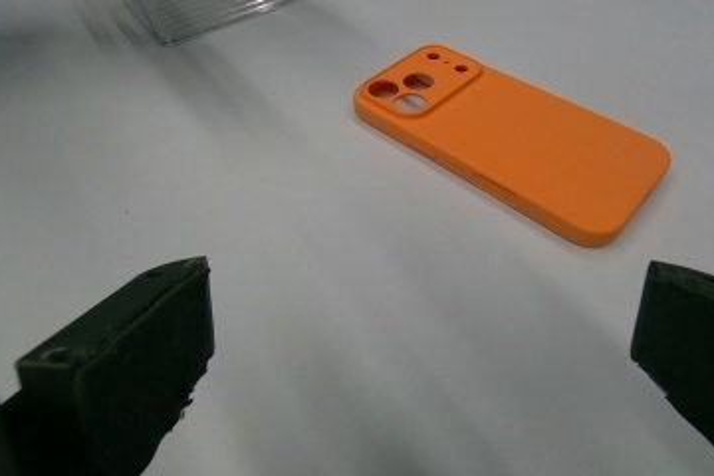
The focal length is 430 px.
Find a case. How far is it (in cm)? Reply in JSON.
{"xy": [522, 139], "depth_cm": 20.8}
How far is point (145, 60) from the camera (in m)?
0.29
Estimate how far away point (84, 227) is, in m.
0.20
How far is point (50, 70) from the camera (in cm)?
28.8
